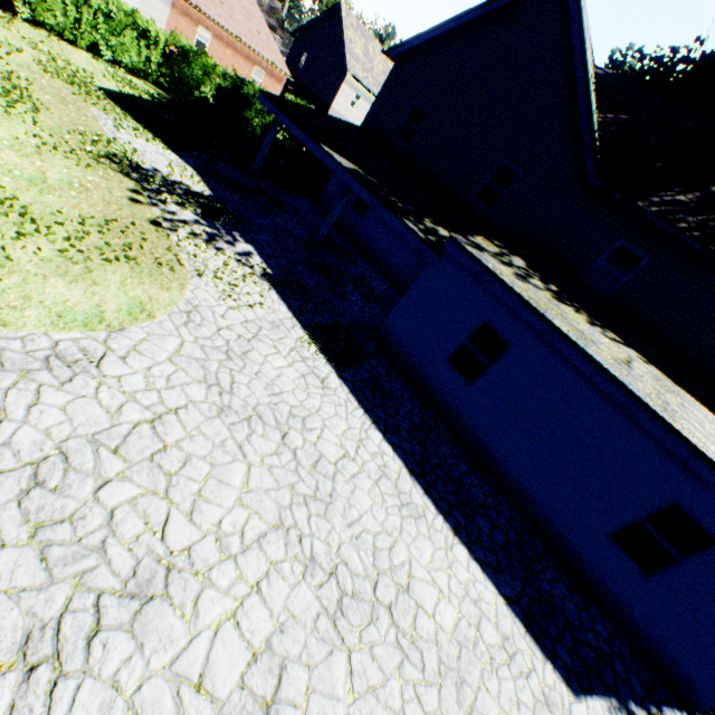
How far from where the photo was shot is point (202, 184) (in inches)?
453

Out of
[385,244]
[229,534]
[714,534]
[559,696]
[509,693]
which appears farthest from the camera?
[385,244]

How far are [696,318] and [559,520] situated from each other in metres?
7.22

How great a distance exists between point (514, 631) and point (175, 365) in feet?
22.0

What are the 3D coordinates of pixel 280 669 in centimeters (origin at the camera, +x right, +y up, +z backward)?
(-76, -310, -355)

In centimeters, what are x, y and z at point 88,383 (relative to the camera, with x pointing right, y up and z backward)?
(-342, -33, -455)

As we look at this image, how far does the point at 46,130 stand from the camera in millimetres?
8453

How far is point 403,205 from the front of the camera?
1084 cm

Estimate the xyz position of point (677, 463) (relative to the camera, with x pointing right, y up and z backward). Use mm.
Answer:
(5952, -1963, -6648)

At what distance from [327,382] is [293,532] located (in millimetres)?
3363

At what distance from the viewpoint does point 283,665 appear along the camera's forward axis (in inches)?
141

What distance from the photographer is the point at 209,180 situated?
39.8 ft

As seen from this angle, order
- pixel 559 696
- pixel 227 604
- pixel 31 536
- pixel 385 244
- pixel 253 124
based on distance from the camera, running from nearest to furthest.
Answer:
pixel 31 536 → pixel 227 604 → pixel 559 696 → pixel 385 244 → pixel 253 124

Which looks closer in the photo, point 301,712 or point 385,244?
point 301,712

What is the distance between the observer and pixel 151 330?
580cm

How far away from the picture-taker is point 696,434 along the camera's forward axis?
676cm

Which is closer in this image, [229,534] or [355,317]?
[229,534]

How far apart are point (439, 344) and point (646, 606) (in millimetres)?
6750

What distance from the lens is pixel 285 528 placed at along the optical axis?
464cm

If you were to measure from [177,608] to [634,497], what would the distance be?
808cm

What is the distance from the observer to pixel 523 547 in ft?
23.8

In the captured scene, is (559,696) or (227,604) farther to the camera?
(559,696)

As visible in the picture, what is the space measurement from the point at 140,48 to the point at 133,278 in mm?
15955
